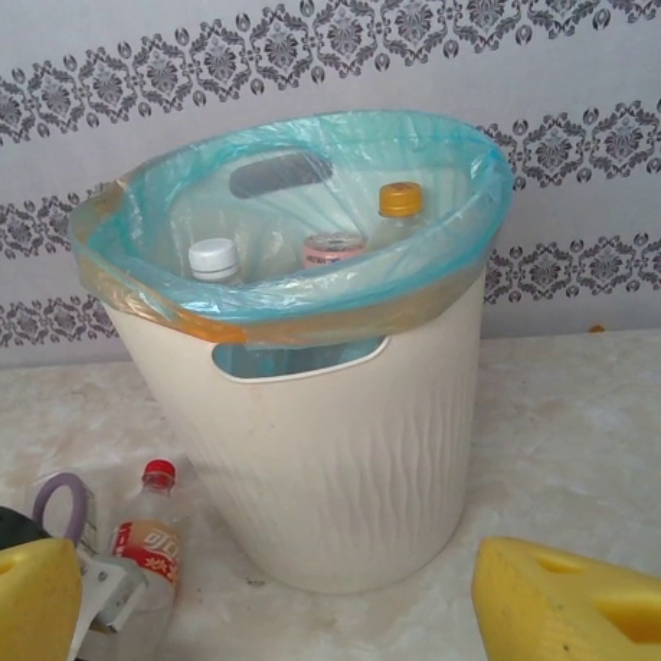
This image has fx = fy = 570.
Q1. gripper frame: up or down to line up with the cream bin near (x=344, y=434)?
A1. down

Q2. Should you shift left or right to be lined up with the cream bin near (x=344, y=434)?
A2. right

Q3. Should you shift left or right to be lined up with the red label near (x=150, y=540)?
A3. left

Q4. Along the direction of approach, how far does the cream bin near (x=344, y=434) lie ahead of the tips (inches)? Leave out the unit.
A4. 7.9

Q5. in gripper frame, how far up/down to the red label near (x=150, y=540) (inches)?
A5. down 10.9

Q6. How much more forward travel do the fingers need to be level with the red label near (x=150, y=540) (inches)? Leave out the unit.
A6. 11.4

